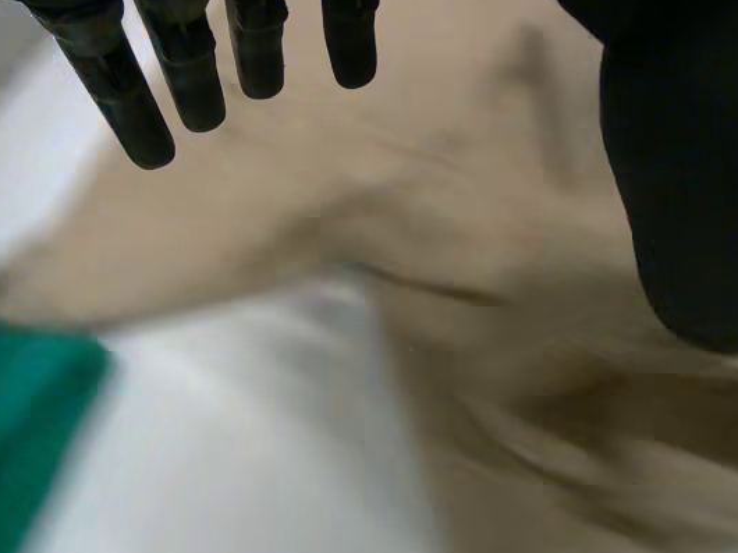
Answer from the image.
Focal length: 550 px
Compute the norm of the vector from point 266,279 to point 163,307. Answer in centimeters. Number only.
7.9
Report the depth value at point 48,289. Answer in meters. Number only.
0.426
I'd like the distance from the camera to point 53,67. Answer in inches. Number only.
23.3
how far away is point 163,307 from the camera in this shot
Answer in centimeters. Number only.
38.8
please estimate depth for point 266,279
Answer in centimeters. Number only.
37.7
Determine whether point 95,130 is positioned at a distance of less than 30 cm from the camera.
No.
